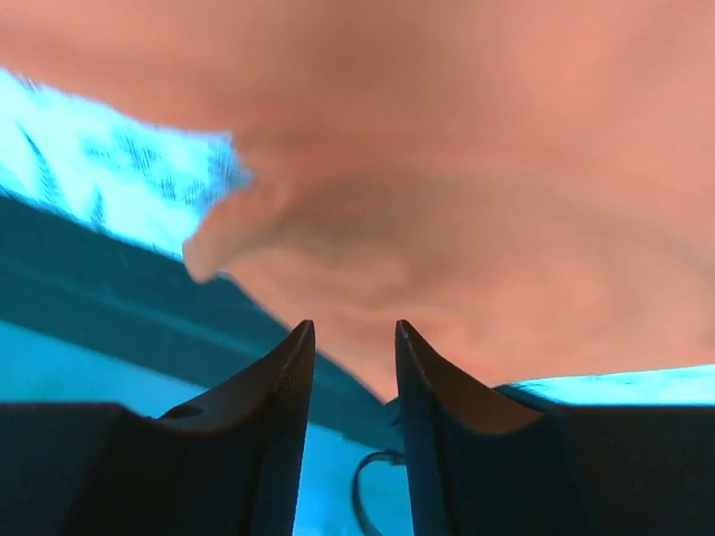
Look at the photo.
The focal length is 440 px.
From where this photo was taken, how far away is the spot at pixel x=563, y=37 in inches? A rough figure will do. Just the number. 4
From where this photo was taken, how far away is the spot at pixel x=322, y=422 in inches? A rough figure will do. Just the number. 11
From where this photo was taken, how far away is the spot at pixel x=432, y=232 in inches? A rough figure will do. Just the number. 6
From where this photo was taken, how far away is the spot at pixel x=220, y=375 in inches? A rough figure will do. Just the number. 10
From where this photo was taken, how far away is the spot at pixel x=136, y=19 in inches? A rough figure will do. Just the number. 4
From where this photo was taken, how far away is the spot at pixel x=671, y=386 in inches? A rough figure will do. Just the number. 7
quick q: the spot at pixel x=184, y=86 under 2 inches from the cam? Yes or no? No.
